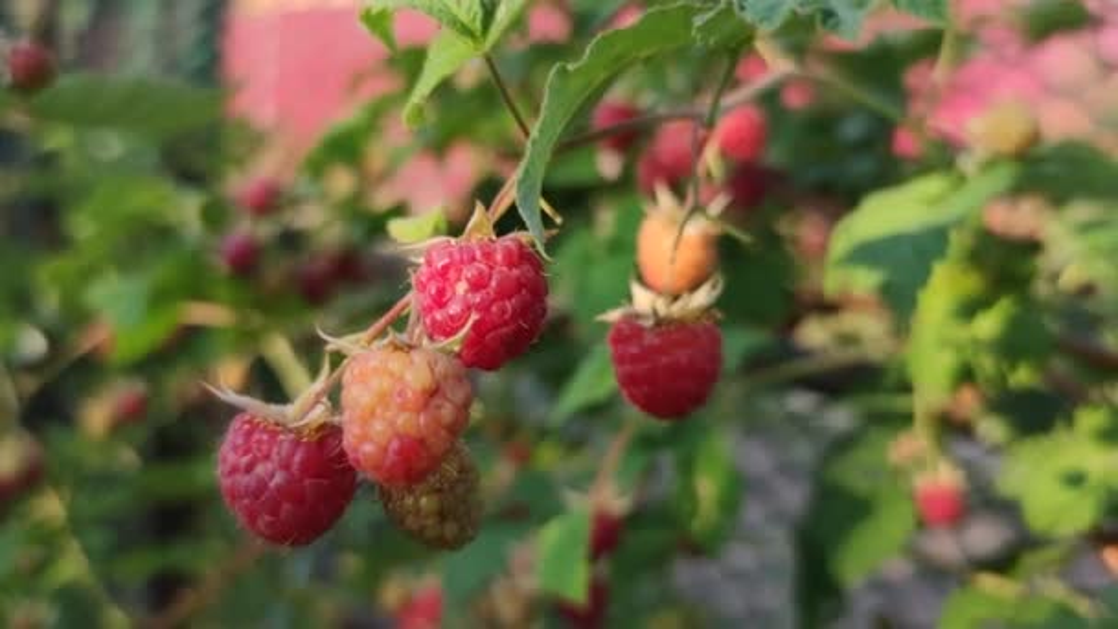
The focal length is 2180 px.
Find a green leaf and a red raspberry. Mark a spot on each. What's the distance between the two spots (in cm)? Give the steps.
Green leaf: pixel (905, 234), depth ≈ 37.7 cm
Red raspberry: pixel (284, 479), depth ≈ 30.6 cm
Difference across the image ≈ 10.5 cm
Depth difference = 37.7 - 30.6 = 7.1 cm
Total distance = sqrt(difference across the image^2 + depth difference^2) = sqrt(10.5^2 + 7.1^2) = 12.7 cm
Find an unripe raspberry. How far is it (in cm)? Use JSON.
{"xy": [403, 411], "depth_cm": 28.7}
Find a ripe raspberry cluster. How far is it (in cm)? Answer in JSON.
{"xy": [394, 405], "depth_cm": 28.8}
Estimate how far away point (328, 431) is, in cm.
31.3
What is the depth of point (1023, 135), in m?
0.404
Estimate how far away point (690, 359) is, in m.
0.337
